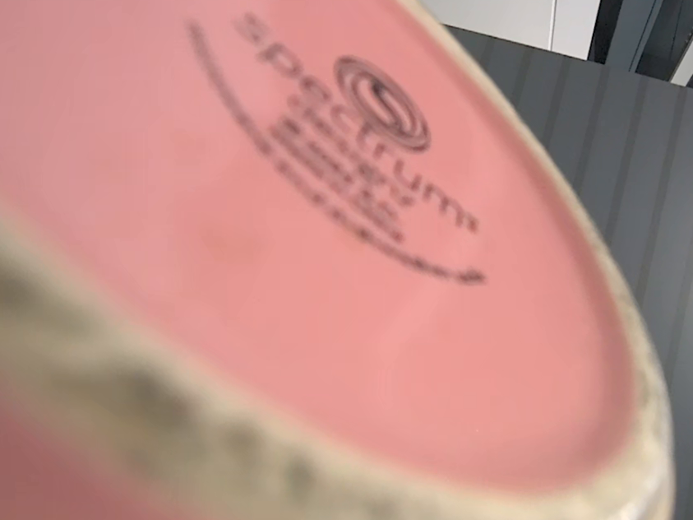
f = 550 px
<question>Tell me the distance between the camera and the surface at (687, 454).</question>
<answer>about 60.4 centimetres</answer>
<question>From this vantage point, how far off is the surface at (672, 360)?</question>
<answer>about 62.5 centimetres</answer>
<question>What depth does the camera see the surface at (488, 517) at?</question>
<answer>about 7.8 centimetres</answer>
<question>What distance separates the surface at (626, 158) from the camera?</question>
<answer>about 67.9 centimetres</answer>
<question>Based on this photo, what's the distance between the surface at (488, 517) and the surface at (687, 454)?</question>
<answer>about 68.5 centimetres</answer>
